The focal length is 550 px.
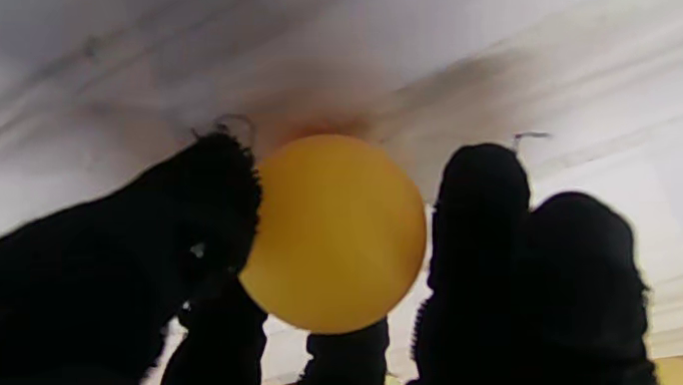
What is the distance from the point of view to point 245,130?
11.1 cm

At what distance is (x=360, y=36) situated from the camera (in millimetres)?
94

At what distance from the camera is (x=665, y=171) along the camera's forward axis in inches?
6.24

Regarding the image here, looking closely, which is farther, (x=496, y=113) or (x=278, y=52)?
(x=496, y=113)

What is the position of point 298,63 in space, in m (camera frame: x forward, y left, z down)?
(0.097, 0.008, -0.022)

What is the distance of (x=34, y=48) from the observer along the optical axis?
83 mm

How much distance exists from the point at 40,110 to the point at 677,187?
0.555 feet

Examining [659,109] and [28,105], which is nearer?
[28,105]

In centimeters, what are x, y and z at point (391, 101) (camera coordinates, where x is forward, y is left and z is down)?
(11.1, -0.9, -1.8)

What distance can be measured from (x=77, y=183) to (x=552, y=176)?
0.118 m

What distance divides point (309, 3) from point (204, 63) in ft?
0.068

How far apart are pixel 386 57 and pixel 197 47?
3.3 cm

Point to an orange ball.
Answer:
[335,233]

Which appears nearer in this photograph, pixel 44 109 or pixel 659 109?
pixel 44 109

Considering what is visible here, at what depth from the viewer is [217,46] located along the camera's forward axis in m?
0.090

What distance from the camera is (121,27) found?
83 mm

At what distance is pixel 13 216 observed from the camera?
12.6 centimetres

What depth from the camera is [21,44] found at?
82 millimetres
